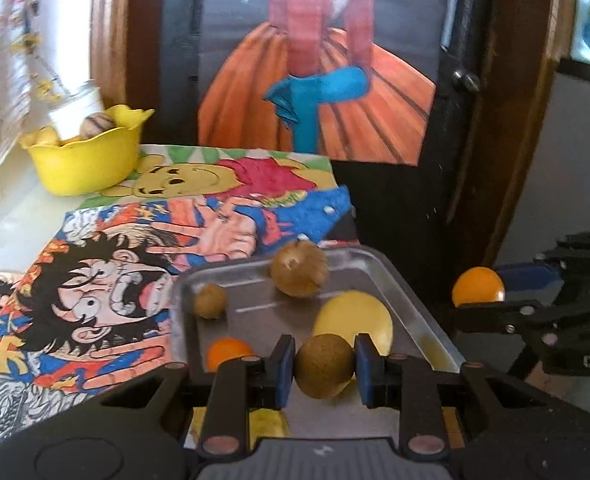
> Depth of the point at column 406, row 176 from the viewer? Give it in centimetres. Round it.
95 cm
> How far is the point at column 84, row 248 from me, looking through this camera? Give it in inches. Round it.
14 in
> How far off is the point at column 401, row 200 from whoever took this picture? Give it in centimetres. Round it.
99 cm
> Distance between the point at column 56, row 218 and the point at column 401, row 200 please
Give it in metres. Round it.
0.88 m
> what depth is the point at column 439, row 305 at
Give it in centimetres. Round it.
105 cm
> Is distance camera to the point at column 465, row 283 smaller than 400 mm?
yes
